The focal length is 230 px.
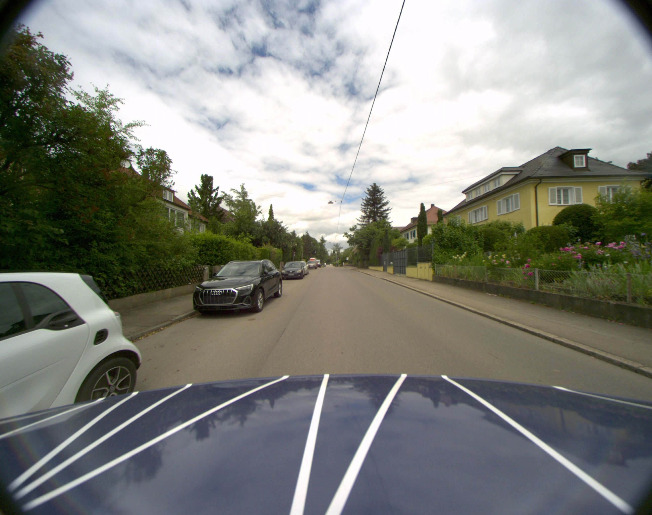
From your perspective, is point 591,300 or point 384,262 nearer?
point 591,300

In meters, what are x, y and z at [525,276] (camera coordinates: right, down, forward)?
(6.38, 0.54, 7.36)

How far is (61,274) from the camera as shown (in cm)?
521

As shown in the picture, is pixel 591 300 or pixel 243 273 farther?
pixel 243 273

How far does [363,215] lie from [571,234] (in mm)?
46002

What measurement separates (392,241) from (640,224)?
18994 mm

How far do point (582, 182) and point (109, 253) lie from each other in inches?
1125

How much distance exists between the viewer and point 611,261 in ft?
21.0

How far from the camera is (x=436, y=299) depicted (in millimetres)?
8575

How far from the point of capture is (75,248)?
5.64 meters

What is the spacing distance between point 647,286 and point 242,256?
53.8 ft

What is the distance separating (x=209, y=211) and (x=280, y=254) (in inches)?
551

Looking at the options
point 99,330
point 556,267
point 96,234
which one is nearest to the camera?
point 99,330

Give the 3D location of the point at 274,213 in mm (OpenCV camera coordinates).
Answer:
(-10821, -9412, 46824)

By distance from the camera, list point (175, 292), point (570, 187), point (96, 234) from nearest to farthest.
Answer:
point (96, 234)
point (175, 292)
point (570, 187)

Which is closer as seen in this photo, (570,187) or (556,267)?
(556,267)

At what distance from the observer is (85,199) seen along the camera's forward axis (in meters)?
4.79

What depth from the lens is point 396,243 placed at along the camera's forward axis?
27.7 metres

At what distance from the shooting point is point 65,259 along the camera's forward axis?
5.35 m

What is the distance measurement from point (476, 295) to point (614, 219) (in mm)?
10160

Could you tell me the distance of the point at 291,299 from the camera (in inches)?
376

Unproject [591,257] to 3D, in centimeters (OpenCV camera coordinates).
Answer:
(770, -6, 668)

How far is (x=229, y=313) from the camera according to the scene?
20.0 ft
